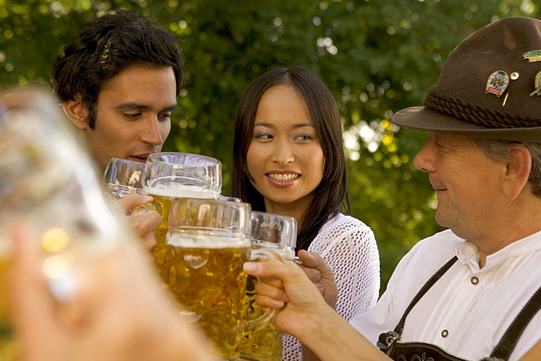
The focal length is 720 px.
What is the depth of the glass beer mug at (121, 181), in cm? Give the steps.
Endpoints: (116, 158), (116, 200)
Actual size ≈ 12.3 cm
Apparent size = 200 − 158 = 42 px
Distance = focal length × actual size ÷ apparent size = 720 × 12.3 ÷ 42 = 210.9 cm
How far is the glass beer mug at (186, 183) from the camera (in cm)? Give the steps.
Endpoints: (159, 152), (159, 273)
Actual size ≈ 31.0 cm
Apparent size = 273 − 152 = 121 px
Distance = focal length × actual size ÷ apparent size = 720 × 31.0 ÷ 121 = 184.5 cm
